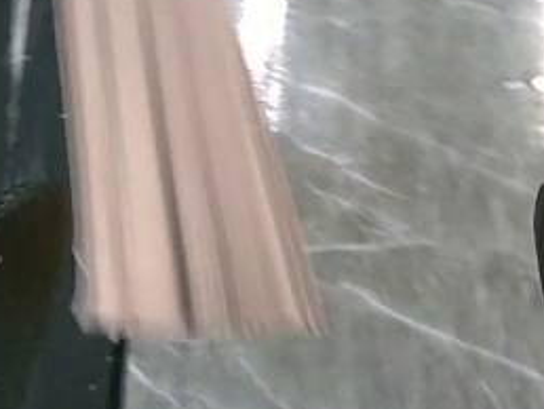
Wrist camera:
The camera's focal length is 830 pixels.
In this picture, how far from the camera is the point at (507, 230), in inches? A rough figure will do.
around 15 in

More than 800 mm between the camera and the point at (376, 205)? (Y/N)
N

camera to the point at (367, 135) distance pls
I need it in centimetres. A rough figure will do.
around 40 cm

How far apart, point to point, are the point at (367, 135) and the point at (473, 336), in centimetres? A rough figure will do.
around 11 cm

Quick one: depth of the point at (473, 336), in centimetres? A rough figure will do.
around 39 cm

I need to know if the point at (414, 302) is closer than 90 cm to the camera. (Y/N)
Y

